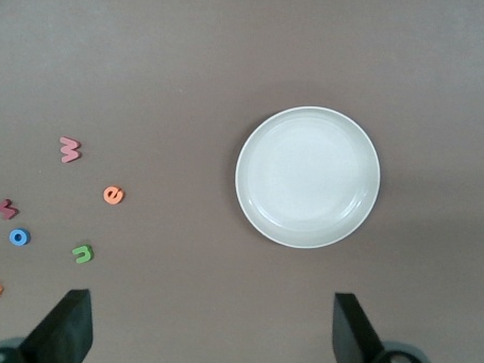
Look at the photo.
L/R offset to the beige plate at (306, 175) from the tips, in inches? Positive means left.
-4.1
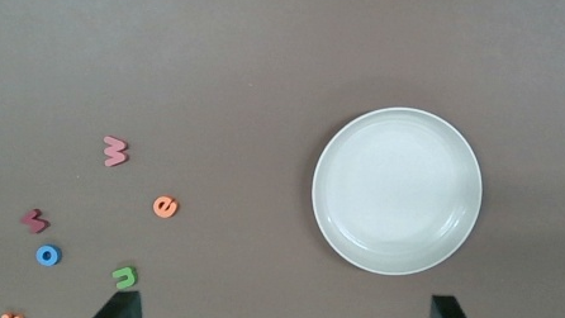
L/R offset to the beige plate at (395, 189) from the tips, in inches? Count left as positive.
-4.0
